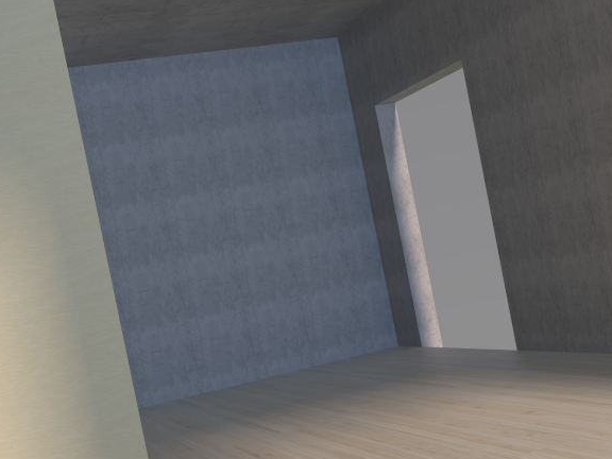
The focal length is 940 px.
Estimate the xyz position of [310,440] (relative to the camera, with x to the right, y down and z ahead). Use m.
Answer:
(0.02, 1.08, 4.75)

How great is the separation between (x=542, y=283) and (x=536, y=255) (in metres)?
0.18

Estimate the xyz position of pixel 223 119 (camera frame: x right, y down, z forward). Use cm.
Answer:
(-69, -91, 796)

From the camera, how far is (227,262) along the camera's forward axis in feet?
25.7

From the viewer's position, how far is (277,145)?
26.6 ft

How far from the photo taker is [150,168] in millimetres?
7693

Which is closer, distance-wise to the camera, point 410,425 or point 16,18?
point 16,18

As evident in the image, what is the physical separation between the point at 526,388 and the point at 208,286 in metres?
3.41

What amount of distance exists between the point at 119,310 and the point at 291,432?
2844 millimetres

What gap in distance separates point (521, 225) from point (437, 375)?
114 cm

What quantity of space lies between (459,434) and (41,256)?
8.30 ft

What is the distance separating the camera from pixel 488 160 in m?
6.50

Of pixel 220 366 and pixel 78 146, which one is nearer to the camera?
pixel 78 146

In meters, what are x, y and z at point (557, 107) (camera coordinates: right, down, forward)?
(1.51, -0.72, 5.72)

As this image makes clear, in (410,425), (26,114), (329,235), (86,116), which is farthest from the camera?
(329,235)

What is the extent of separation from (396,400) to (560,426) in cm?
160

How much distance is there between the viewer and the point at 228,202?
790 cm

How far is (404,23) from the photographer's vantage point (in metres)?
7.27

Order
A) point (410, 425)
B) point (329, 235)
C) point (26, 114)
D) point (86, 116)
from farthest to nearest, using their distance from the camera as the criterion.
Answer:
1. point (329, 235)
2. point (86, 116)
3. point (410, 425)
4. point (26, 114)

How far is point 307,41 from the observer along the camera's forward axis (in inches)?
326

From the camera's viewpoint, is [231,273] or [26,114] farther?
[231,273]

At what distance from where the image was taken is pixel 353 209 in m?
8.28

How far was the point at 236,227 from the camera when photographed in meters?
7.90
